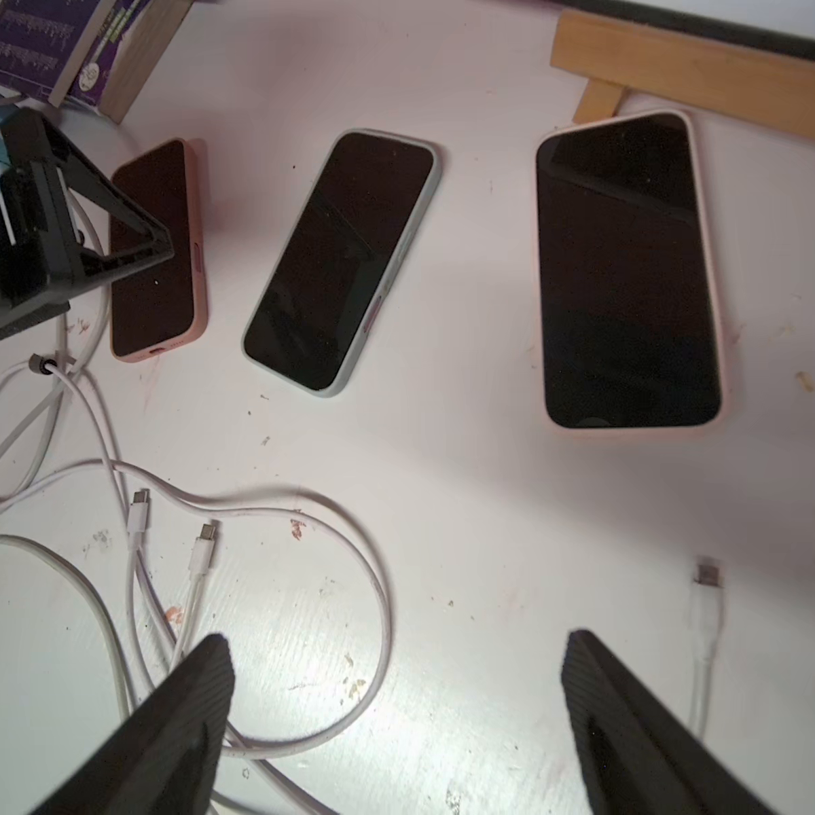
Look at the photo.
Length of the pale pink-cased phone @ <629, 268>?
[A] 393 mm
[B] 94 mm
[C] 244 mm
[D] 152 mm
[D]
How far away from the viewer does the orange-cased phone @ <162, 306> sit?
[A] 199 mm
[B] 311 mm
[B]
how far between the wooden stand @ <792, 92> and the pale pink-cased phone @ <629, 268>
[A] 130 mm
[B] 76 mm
[B]
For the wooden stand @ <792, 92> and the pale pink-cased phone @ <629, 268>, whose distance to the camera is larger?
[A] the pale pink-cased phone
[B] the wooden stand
[A]
